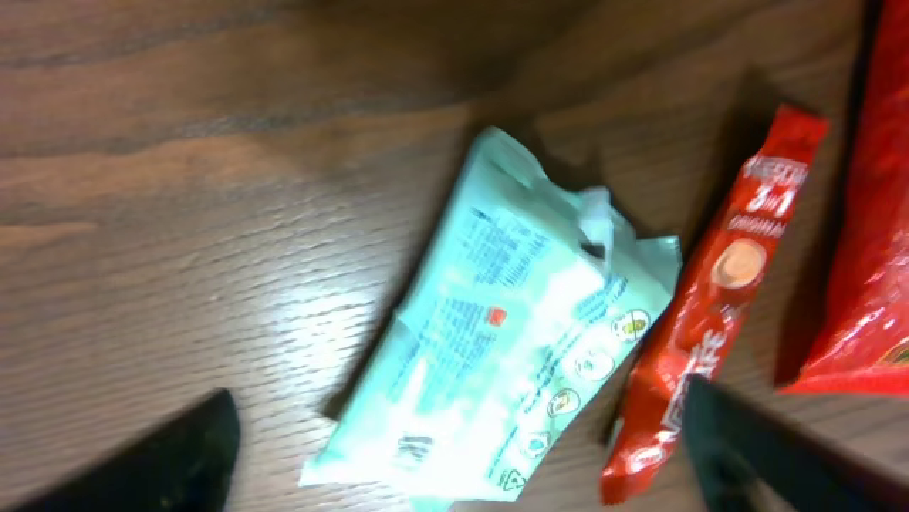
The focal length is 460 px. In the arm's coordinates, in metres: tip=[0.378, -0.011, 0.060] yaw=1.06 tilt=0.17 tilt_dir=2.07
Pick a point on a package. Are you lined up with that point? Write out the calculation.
Package: pixel (689, 342)
Going straight down, the gripper lands at: (436, 324)
Error right in the picture ≈ 0.091 m
Error up in the picture ≈ -0.015 m
Picture right, in the arm's axes = (cos(yaw), sin(yaw)) = (cos(1.06), sin(1.06)) = (0.489, 0.872)
Picture up, in the arm's axes = (-sin(yaw), cos(yaw)) = (-0.872, 0.489)
Move = error right × picture right + error up × picture up = 0.091 × (0.489, 0.872) + (-0.015) × (-0.872, 0.489) = (0.058, 0.072) m
Goal = tip + move = (0.378, -0.011) + (0.058, 0.072) = (0.436, 0.061) m
Length of the move = √(0.058² + 0.072²) = 0.092 m
Lined up (within 0.02 m)? 0.092 ≥ 0.02, so no
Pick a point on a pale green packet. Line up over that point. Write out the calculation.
Pale green packet: pixel (526, 313)
Going straight down, the gripper lands at: (436, 324)
Error right in the picture ≈ 0.029 m
Error up in the picture ≈ 0.002 m
Picture right, in the arm's axes = (cos(yaw), sin(yaw)) = (cos(1.06), sin(1.06)) = (0.489, 0.872)
Picture up, in the arm's axes = (-sin(yaw), cos(yaw)) = (-0.872, 0.489)
Move = error right × picture right + error up × picture up = 0.029 × (0.489, 0.872) + 0.002 × (-0.872, 0.489) = (0.012, 0.026) m
Goal = tip + move = (0.378, -0.011) + (0.012, 0.026) = (0.390, 0.015) m
Length of the move = √(0.012² + 0.026²) = 0.029 m
Lined up to begin with (within 0.02 m)? 0.029 ≥ 0.02, so no
